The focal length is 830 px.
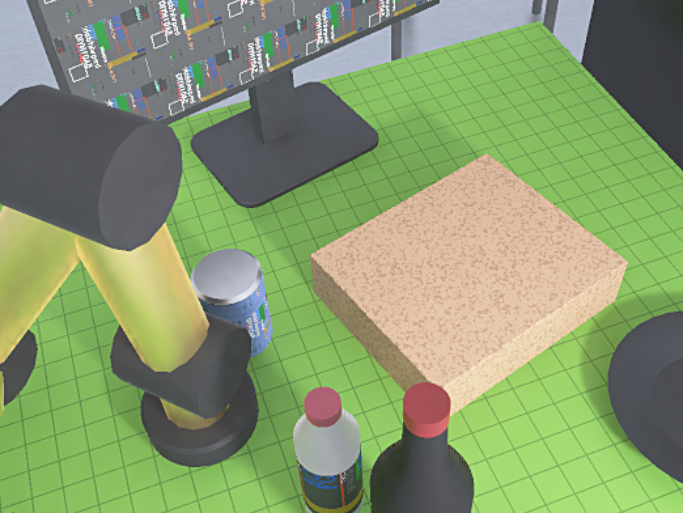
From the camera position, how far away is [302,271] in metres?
0.99

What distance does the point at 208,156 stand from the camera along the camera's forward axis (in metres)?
1.11

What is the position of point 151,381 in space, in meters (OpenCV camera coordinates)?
(-0.171, 0.112, 0.748)

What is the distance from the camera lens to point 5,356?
2.550 feet

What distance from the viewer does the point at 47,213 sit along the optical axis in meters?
0.54

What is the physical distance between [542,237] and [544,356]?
0.422 feet

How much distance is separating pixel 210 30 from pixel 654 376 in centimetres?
61.1

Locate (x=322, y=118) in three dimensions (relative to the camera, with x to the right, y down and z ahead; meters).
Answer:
(-0.026, -0.191, 1.151)

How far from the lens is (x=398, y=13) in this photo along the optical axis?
1.10 meters

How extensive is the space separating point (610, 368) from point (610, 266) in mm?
107

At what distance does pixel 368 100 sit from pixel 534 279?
16.83 inches

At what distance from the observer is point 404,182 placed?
107.7 cm

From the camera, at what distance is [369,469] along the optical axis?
824 millimetres

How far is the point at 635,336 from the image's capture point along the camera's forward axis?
0.89 meters

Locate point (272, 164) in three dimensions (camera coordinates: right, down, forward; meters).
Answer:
(-0.091, -0.122, 1.097)

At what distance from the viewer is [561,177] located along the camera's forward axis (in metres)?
1.07
